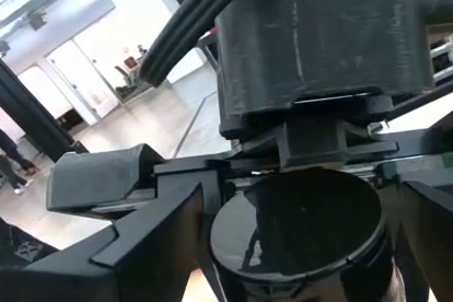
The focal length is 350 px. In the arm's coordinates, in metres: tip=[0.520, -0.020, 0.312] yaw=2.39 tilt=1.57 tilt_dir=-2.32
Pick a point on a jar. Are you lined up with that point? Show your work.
Jar: pixel (298, 236)
Going straight down, the gripper lands at: (301, 195)
Gap right in the image ~ -0.002 m
Gap up in the image ~ -0.023 m
Image right, in the arm's axes = (cos(yaw), sin(yaw)) = (cos(2.39), sin(2.39)) = (-0.731, 0.683)
Image up, in the arm's axes = (-sin(yaw), cos(yaw)) = (-0.683, -0.731)
Move = gap right * image right + gap up * image up = -0.002 * (-0.731, 0.683) + (-0.023) * (-0.683, -0.731) = (0.017, 0.015) m
Goal = tip + move = (0.520, -0.020) + (0.017, 0.015) = (0.537, -0.005) m
Distance to move = sqrt(0.017**2 + 0.015**2) = 0.023 m
Lined up (within 0.02 m)? 0.023 >= 0.02, so no
